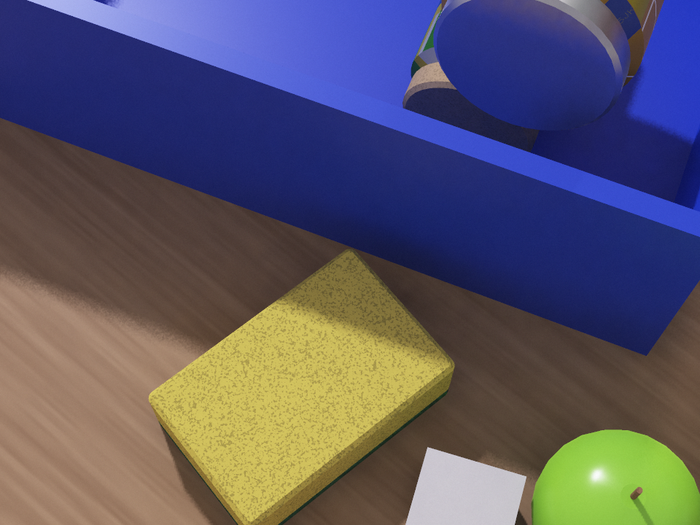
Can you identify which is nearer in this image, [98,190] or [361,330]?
[361,330]

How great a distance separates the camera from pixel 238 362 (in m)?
0.509

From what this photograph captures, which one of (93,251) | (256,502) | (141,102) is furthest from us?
(93,251)

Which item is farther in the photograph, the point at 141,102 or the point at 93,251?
the point at 93,251

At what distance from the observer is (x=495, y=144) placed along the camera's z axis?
45.6 cm

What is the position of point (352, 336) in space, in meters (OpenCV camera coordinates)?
(0.001, 0.031, 0.514)

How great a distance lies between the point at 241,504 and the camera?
485 millimetres

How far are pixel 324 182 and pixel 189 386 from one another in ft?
0.339

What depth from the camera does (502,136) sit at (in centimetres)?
54.8

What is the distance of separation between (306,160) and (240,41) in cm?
12.9

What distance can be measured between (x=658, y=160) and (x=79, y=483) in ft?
1.010

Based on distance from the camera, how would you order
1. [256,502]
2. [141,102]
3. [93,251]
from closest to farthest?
[256,502] → [141,102] → [93,251]

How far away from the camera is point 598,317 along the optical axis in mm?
534

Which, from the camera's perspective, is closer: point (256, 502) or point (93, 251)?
point (256, 502)

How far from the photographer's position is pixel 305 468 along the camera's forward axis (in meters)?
0.491

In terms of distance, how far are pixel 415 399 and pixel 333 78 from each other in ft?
0.596

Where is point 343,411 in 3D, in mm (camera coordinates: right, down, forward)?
(-3, 61, 501)

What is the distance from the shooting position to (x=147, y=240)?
0.570m

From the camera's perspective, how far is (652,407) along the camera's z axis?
1.773 feet

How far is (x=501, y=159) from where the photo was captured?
454mm

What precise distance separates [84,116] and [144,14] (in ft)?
0.287

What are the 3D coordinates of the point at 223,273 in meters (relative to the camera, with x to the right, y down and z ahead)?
(-0.059, 0.005, 0.564)

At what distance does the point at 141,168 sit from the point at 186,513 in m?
0.168
